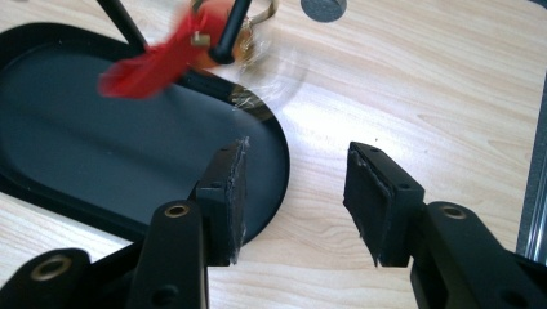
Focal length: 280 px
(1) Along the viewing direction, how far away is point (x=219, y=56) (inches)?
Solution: Roughly 3 in from the viewpoint.
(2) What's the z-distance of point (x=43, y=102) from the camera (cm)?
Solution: Point (x=43, y=102) sits about 26 cm away.
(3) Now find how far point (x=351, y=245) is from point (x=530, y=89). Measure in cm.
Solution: Around 25 cm.
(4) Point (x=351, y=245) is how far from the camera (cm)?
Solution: That's 26 cm.
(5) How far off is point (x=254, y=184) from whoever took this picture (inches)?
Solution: It's roughly 10 in from the lens.
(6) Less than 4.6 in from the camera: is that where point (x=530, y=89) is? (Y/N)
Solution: N
